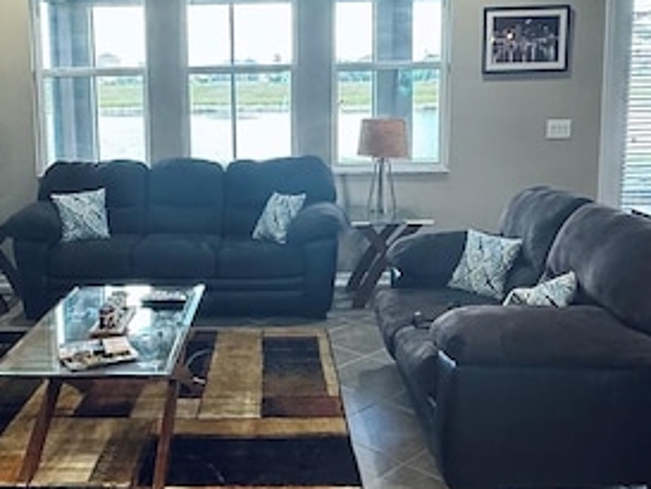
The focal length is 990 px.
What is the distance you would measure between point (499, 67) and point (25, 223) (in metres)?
3.45

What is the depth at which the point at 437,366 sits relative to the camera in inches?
142

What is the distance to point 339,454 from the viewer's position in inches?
152

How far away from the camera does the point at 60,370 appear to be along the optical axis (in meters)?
3.53

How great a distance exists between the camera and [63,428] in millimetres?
4180

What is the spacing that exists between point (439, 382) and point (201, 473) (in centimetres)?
95

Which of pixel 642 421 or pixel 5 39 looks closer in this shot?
pixel 642 421

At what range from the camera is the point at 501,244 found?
4.89 meters

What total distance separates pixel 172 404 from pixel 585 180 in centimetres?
455

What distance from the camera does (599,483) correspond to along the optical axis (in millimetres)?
3499

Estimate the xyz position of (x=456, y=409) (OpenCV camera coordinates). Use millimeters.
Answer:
(453, 575, 3443)

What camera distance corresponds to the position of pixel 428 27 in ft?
23.9

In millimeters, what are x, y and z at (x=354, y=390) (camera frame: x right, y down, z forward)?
(137, 712, 4802)

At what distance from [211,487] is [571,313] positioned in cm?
142

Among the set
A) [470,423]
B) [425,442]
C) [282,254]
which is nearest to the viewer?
[470,423]

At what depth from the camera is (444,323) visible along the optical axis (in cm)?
357

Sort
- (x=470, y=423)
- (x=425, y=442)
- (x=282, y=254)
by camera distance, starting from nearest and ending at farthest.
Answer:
(x=470, y=423) → (x=425, y=442) → (x=282, y=254)

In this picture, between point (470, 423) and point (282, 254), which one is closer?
point (470, 423)

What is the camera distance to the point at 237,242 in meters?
6.43

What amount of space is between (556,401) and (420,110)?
13.7 feet

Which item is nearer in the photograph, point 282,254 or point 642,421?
point 642,421

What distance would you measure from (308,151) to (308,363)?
245 cm

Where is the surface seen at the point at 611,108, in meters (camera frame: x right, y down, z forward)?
(2.00, -0.93, 7.32)
